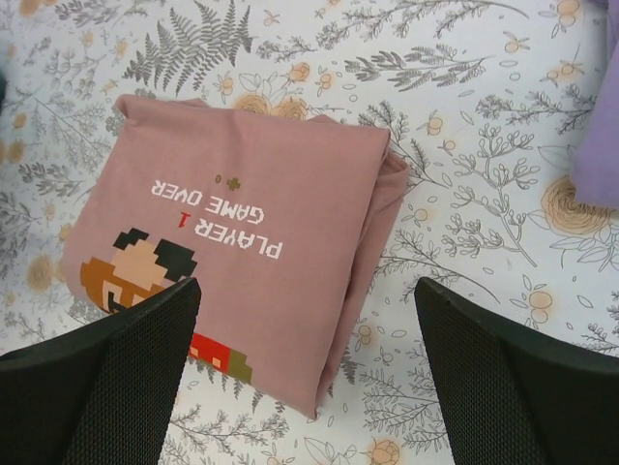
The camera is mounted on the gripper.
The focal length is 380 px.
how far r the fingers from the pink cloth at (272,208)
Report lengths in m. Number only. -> 0.149
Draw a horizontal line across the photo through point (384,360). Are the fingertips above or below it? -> above
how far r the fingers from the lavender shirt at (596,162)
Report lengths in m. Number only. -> 0.179
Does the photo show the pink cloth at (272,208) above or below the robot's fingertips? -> above
